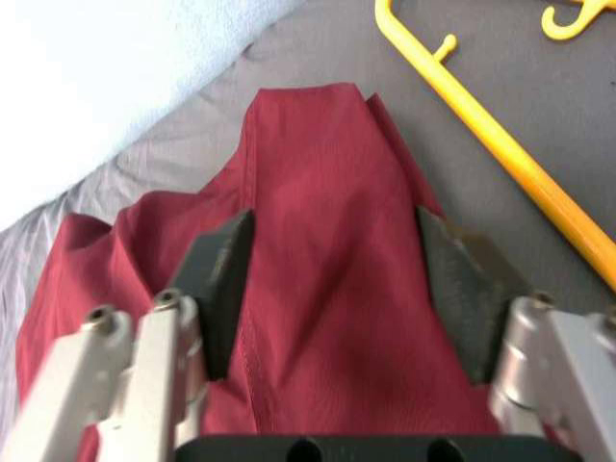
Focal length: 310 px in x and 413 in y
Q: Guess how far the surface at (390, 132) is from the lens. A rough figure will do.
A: 7 inches
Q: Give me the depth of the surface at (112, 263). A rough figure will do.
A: 10 inches
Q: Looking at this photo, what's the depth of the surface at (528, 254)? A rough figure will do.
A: 6 inches
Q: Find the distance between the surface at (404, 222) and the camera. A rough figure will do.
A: 6 inches
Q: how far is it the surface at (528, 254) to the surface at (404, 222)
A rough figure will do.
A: 2 inches
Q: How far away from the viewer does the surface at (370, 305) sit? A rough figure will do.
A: 6 inches
